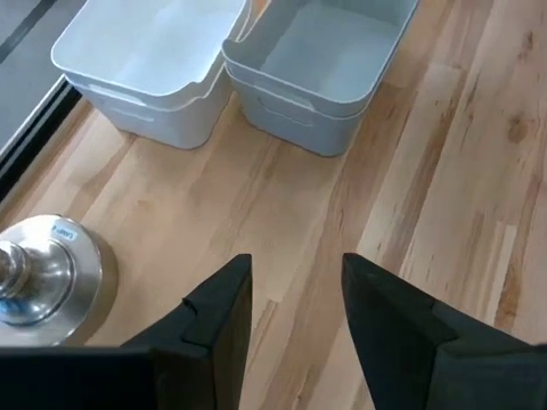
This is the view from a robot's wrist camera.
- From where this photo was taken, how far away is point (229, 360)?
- ~70 mm.
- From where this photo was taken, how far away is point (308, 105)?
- ~318 mm.
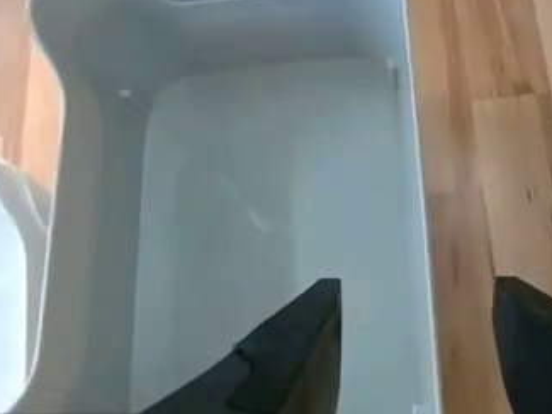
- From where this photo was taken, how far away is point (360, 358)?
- ~263 mm.
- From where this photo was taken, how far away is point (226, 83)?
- ~289 mm.
